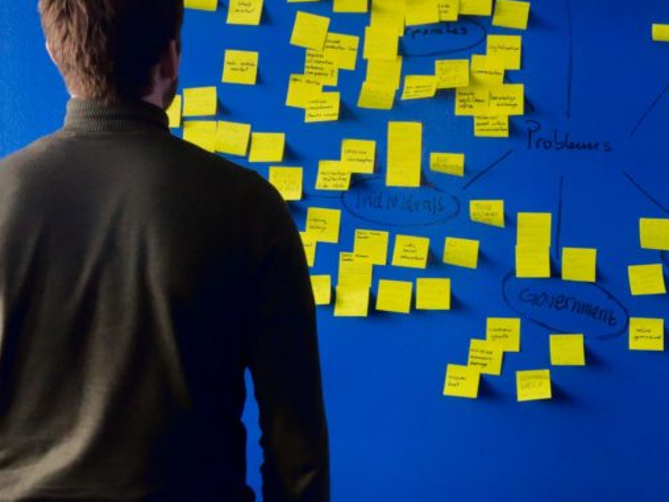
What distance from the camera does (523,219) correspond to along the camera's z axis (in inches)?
85.3

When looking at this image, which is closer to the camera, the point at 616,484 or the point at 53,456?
the point at 53,456

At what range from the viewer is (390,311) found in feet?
7.42

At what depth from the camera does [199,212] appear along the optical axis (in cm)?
111

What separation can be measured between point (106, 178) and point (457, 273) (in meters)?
1.25

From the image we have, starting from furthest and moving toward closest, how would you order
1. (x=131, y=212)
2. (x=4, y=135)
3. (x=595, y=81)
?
(x=4, y=135)
(x=595, y=81)
(x=131, y=212)

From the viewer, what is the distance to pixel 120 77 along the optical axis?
1134 mm

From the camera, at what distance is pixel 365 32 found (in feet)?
7.39

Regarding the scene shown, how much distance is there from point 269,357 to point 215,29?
1.40 m

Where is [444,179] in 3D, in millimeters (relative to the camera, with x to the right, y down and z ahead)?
(273, -177, 2212)

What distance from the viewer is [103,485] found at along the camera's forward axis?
43.9 inches

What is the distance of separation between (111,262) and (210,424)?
0.24 meters

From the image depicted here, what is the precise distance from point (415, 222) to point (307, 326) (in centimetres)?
109

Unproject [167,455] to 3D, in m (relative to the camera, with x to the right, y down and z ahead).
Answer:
(-0.20, 0.25, 1.12)

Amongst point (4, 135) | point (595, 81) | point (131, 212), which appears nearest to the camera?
point (131, 212)

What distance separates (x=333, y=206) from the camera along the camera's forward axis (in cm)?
229

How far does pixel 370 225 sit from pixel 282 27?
1.82 feet

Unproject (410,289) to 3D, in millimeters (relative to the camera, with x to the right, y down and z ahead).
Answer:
(190, 96, 2241)

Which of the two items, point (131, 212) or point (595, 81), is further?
point (595, 81)

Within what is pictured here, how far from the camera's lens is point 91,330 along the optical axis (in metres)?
1.12

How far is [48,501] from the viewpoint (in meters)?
1.13

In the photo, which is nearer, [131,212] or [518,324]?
[131,212]

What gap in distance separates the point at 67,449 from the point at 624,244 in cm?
144
